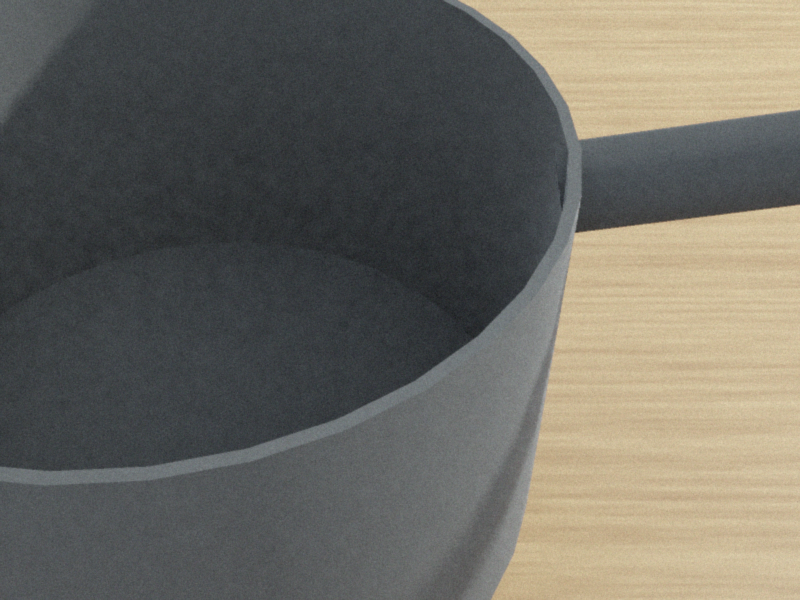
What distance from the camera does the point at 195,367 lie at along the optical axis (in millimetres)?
366

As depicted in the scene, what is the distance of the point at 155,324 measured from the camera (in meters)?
0.380

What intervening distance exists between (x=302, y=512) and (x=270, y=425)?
0.446ft

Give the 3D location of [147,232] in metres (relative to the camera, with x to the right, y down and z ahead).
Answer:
(-0.089, -0.024, 0.402)

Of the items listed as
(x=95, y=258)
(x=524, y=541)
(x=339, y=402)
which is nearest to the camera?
(x=524, y=541)

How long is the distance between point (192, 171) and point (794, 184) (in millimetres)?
208

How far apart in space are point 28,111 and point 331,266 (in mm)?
113

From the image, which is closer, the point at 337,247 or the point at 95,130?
the point at 95,130

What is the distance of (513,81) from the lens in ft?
0.990

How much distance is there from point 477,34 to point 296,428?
129 mm

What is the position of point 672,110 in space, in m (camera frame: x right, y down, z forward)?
(0.115, -0.080, 0.481)

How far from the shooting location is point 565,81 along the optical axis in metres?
0.497

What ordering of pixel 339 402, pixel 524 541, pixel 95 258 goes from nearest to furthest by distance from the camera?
pixel 524 541
pixel 339 402
pixel 95 258

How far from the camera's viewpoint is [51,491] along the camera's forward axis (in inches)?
7.69

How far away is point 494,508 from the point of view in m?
0.272

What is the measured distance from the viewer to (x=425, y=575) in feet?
0.848

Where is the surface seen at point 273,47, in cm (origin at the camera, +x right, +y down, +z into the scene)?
(-3.9, -7.9, 35.7)

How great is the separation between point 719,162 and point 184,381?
18.3 centimetres

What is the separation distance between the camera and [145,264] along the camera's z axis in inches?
15.84

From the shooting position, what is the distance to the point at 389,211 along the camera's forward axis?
380mm

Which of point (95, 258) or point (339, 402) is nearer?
point (339, 402)

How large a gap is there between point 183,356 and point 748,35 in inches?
12.25

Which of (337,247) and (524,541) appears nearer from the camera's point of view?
(524,541)
